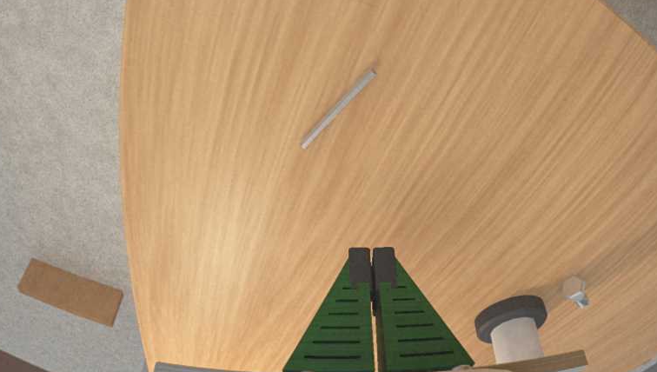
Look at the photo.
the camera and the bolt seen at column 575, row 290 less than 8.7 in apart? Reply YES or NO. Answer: NO
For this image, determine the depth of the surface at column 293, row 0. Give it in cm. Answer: 18.6 cm
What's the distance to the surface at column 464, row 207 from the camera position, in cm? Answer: 28.6 cm
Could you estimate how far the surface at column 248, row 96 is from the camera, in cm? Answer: 22.6 cm
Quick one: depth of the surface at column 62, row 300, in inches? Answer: 60.9 in
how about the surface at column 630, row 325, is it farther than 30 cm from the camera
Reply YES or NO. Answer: YES
